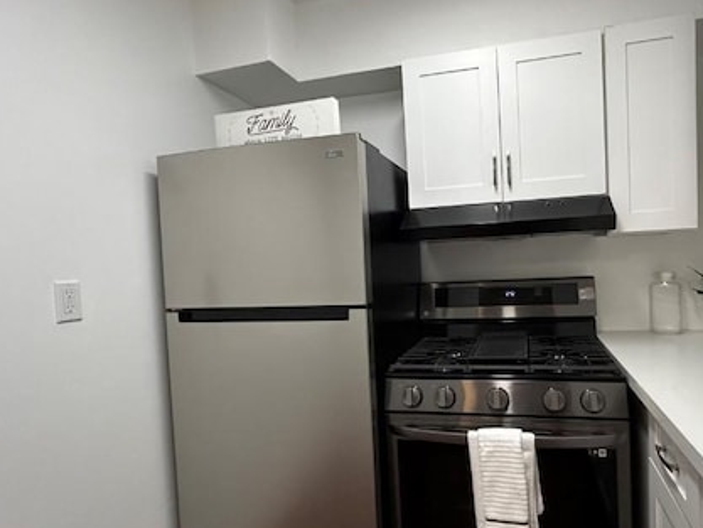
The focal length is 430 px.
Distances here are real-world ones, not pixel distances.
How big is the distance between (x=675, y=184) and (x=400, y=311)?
1150 millimetres

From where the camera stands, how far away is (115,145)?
66.3 inches

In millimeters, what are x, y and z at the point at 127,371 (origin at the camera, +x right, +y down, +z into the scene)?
(-741, 377, 1634)

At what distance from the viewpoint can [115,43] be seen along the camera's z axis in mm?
1723

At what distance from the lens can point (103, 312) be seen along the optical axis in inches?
62.0

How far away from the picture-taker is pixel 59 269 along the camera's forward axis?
1.46m

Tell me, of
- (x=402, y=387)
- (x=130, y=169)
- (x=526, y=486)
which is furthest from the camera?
(x=130, y=169)

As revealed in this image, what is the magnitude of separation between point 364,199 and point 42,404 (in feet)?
3.58

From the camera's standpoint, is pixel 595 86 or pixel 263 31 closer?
pixel 595 86

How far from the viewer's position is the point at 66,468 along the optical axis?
1.42 metres

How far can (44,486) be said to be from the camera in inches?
53.8

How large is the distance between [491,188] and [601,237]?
0.60 meters

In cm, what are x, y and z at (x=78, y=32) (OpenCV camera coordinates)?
(-84, -73, 159)

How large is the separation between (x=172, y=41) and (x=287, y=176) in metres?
0.92

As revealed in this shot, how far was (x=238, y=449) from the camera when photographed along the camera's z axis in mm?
1603

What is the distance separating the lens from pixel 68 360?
1452 millimetres

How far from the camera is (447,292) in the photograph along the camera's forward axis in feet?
6.58

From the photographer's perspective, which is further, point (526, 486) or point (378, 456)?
point (378, 456)

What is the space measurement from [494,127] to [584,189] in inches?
17.0

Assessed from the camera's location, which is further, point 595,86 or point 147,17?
point 147,17

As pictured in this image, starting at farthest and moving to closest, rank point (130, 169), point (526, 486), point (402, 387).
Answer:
1. point (130, 169)
2. point (402, 387)
3. point (526, 486)

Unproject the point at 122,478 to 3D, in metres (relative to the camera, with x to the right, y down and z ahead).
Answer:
(-0.74, 0.72, 1.58)

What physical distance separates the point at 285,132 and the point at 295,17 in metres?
0.82
